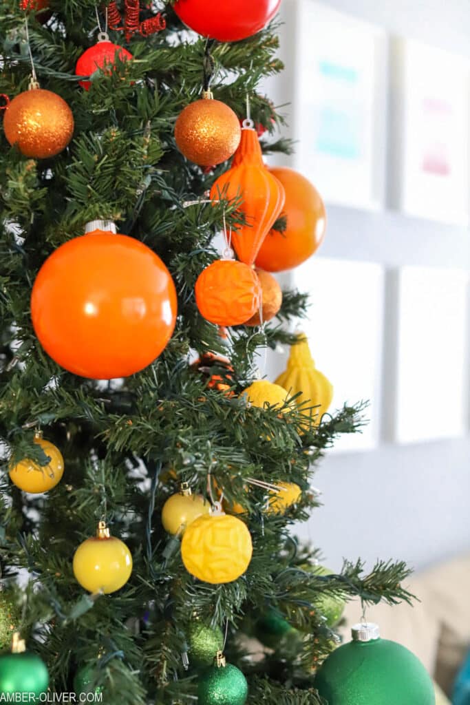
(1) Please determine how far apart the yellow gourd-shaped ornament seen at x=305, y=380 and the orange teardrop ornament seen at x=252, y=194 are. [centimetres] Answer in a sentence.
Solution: The estimated distance from the orange teardrop ornament seen at x=252, y=194 to the yellow gourd-shaped ornament seen at x=305, y=380 is 20.4 centimetres.
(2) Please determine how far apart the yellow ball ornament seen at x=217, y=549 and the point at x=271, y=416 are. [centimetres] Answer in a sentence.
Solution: The estimated distance from the point at x=271, y=416 to the yellow ball ornament seen at x=217, y=549 is 13.0 centimetres.
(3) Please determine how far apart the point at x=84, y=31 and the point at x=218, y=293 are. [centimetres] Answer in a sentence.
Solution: The estimated distance from the point at x=218, y=293 to the point at x=84, y=31 is 28.4 centimetres.
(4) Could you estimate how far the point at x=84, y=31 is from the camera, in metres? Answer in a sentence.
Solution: From the lens, the point at x=84, y=31 is about 0.937 metres away.
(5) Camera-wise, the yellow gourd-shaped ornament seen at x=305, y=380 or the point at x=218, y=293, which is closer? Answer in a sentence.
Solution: Weighing the yellow gourd-shaped ornament seen at x=305, y=380 against the point at x=218, y=293 for camera distance, the nearer is the point at x=218, y=293.
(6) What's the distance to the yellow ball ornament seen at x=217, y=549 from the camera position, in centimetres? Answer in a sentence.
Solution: The distance from the camera to the yellow ball ornament seen at x=217, y=549 is 79.6 centimetres.
